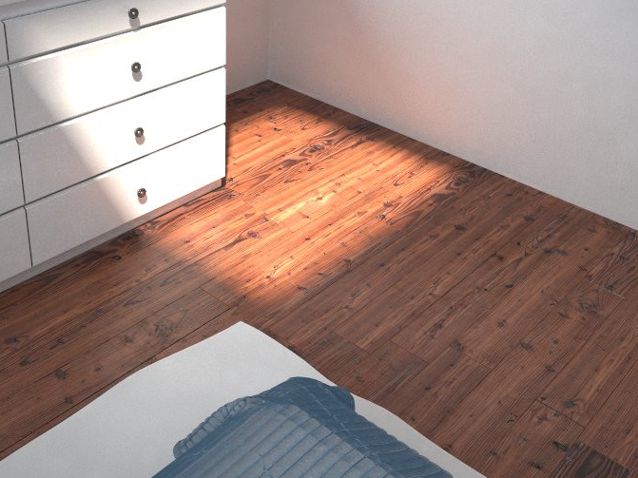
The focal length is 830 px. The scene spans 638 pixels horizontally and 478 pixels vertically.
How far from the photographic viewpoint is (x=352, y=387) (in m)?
2.18

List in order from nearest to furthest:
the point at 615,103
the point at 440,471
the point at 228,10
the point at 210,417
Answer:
the point at 440,471
the point at 210,417
the point at 615,103
the point at 228,10

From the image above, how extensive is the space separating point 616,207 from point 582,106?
1.22 feet

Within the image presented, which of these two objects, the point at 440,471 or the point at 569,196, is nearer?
the point at 440,471

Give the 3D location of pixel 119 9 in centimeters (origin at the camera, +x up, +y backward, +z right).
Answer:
(64, -225, -56)

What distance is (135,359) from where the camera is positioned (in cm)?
222

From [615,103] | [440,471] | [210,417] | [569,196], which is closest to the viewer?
[440,471]

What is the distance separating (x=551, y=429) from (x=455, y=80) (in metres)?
1.44

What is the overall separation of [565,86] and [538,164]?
0.33m

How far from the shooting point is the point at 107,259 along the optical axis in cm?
257

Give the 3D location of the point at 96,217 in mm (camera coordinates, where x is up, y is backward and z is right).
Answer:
(69, -2523, -668)

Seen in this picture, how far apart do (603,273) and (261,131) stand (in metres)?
1.42

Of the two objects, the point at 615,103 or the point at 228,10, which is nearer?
the point at 615,103

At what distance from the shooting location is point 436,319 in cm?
241

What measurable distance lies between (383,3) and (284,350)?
5.06 feet

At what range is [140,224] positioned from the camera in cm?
273

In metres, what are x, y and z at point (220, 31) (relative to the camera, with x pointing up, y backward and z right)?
(0.66, -2.58, -0.32)

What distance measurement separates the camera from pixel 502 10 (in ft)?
9.29

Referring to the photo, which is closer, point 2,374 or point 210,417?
point 210,417

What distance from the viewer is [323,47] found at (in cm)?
346

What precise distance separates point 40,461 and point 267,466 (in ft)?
2.04

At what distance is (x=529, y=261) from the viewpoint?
8.75 ft

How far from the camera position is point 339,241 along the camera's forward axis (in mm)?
2708
